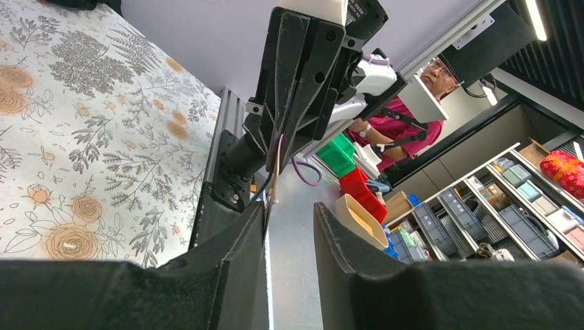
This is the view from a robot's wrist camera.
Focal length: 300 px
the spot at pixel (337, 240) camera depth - 9cm
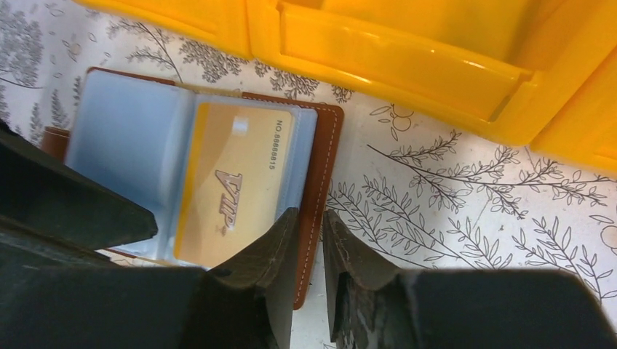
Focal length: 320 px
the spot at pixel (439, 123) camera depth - 15cm
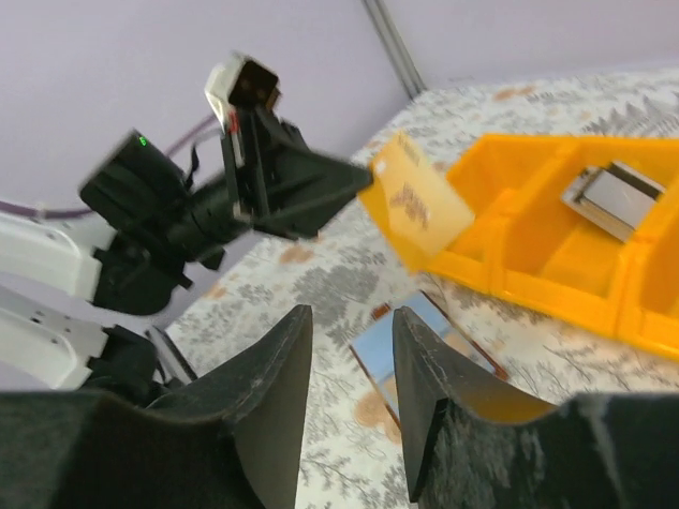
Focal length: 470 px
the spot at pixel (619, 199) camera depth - 41cm
